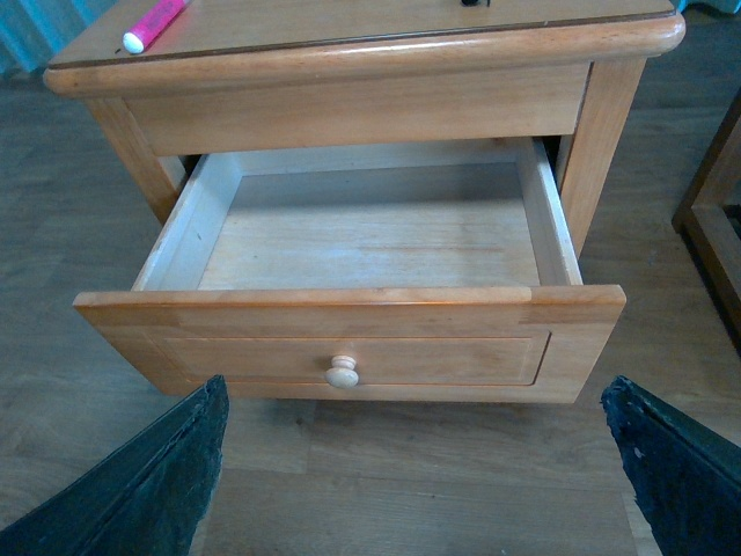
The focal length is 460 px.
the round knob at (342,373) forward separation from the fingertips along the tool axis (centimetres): 18.2
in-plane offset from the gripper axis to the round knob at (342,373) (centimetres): left 3.0 and down 15.4
